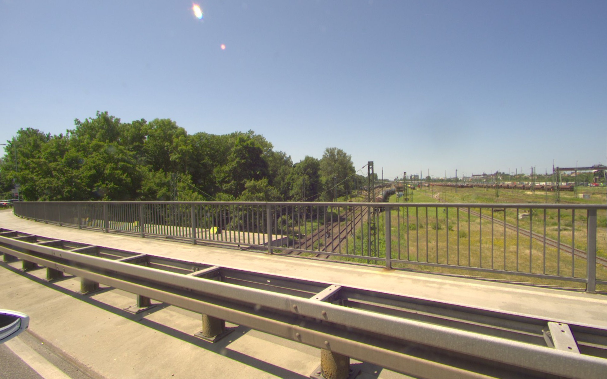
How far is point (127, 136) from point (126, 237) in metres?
63.6

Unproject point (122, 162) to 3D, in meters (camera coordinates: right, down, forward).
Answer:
(-29.84, -5.26, 51.03)

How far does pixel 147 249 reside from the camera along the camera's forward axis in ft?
23.1

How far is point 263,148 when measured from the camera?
7571cm

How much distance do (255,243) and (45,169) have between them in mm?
45195

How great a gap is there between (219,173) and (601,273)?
62512mm

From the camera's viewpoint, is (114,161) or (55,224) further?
(114,161)

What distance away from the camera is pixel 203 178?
73.3 metres

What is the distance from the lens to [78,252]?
14.3ft

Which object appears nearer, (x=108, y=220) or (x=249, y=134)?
(x=108, y=220)

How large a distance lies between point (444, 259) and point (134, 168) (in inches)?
1885

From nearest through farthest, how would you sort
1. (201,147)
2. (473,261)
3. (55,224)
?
(55,224), (473,261), (201,147)

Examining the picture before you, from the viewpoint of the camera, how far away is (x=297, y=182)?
251 feet

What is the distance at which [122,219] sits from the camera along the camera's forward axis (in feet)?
31.0

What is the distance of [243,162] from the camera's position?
66.5m

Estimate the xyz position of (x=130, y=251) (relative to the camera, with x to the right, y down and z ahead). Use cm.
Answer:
(-387, 122, 693)

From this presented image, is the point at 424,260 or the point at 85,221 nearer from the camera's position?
the point at 85,221

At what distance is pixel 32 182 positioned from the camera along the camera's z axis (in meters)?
38.1

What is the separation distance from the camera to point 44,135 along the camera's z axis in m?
54.4

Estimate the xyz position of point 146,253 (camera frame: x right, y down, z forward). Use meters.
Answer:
(-3.38, 1.20, 6.68)

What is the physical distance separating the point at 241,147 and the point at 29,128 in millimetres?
37887

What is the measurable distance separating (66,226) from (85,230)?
7.83 feet

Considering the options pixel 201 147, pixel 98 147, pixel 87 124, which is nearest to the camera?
pixel 98 147
